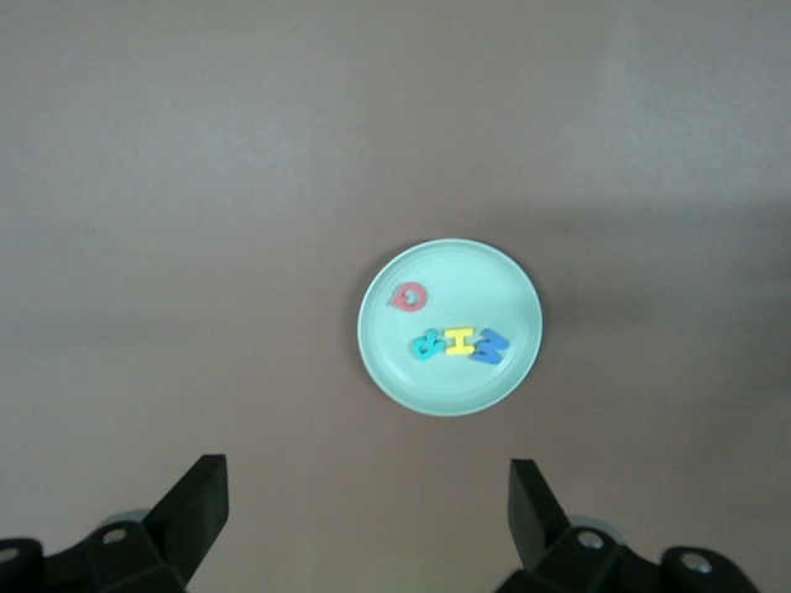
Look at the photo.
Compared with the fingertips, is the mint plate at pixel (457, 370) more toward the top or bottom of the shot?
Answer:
top
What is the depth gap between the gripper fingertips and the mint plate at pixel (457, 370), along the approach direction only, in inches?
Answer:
~15.2 inches
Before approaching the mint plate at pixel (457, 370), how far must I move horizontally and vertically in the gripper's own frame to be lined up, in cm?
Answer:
7.7 centimeters to the right / 5.0 centimeters down
